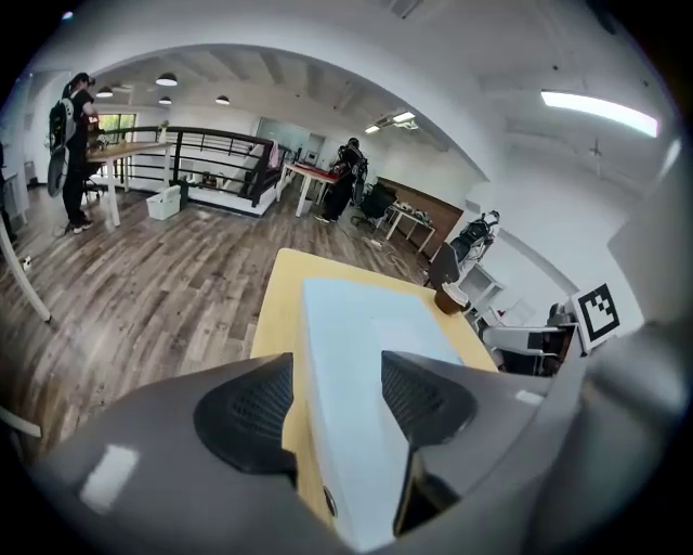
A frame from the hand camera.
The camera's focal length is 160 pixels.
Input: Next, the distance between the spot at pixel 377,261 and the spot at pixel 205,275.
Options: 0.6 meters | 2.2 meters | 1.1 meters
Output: 2.2 meters
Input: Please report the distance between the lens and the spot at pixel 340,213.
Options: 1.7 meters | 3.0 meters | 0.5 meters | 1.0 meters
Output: 3.0 meters
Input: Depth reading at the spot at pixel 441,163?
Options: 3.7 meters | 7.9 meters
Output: 3.7 meters
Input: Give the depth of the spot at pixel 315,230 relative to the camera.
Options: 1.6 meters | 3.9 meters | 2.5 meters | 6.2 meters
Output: 2.5 meters
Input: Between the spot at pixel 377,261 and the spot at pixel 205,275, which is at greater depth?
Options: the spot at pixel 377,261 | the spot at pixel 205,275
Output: the spot at pixel 377,261
